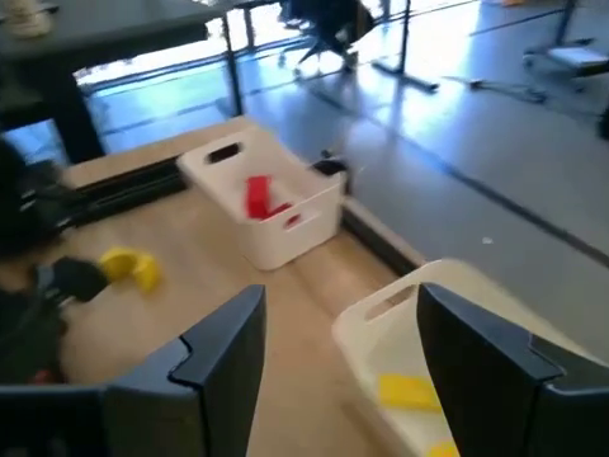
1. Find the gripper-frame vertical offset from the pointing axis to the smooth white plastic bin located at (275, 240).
You'd move 118 mm down.
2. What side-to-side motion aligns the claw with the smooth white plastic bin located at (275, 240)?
About 47 mm left, I think.
